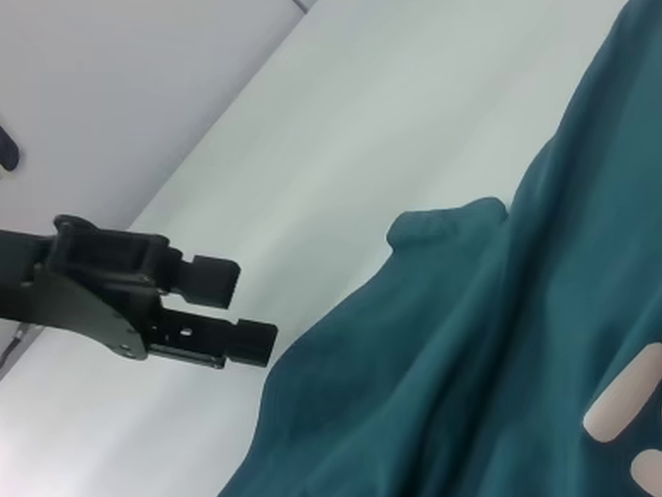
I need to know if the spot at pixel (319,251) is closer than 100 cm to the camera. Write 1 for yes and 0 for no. 1
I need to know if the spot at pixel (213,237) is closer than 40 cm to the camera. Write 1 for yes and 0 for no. 0
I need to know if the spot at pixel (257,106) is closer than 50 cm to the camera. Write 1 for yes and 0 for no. 0
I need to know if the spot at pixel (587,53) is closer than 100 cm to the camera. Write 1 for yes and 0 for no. 1
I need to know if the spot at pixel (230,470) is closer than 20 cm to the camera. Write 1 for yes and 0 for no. 0
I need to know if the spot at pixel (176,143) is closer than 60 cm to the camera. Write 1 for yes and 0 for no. 0
